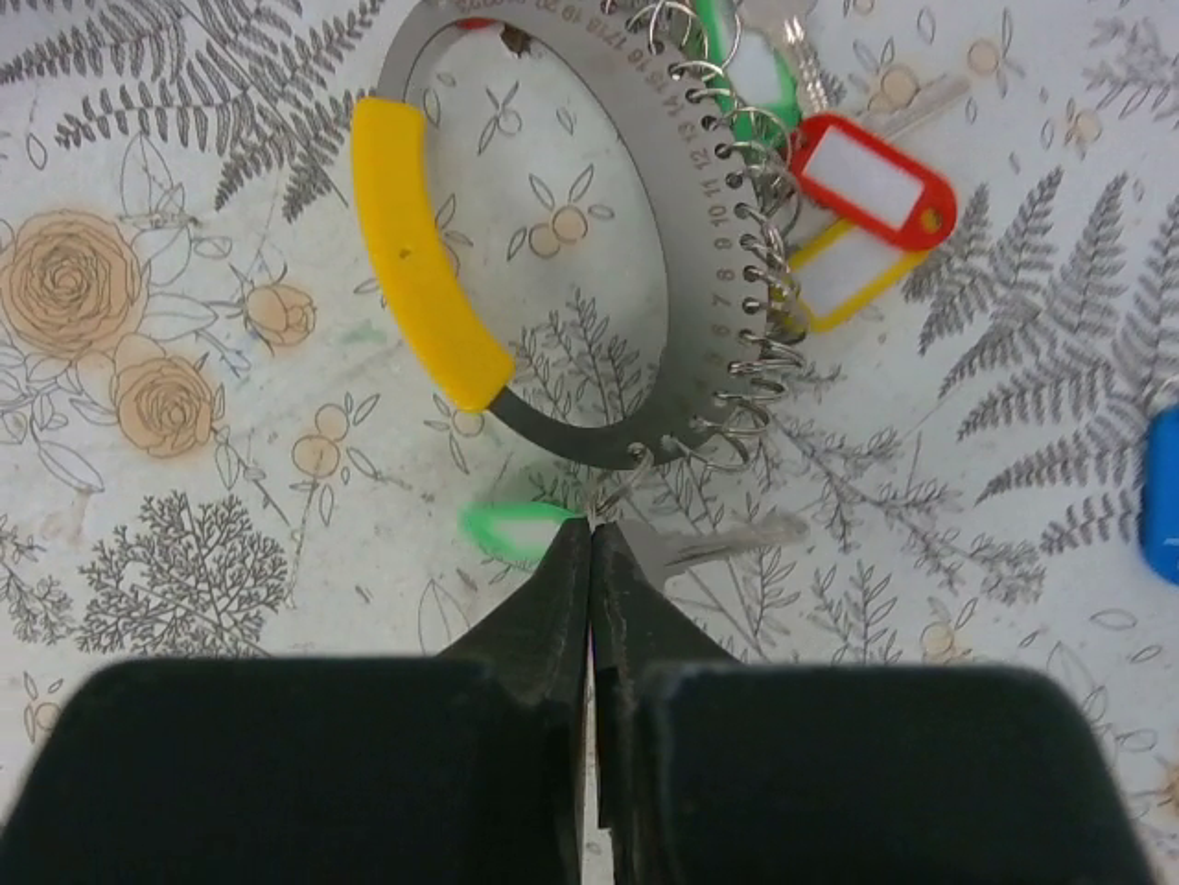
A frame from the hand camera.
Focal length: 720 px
Scanning the photo bottom row first and moving up, which gets encountered later, the green-tagged key at (516, 530) or the red tag at (866, 181)?
Answer:
the red tag
If y grows downward from the top of the photo, does the green tag at (756, 128) have a bigger y than the green-tagged key at (516, 530)?
Answer:
no
Scanning the image from left to right, is the green tag at (756, 128) passed before the yellow sleeve at (419, 249)?
Answer:
no
If the robot visits the yellow sleeve at (419, 249) first and then the red tag at (866, 181), which way does it travel between them, right or left?
Answer:
right
Which way do you tap the green-tagged key at (516, 530), right or left in this view, to close the gap between it and the red tag at (866, 181)?
Answer:
right
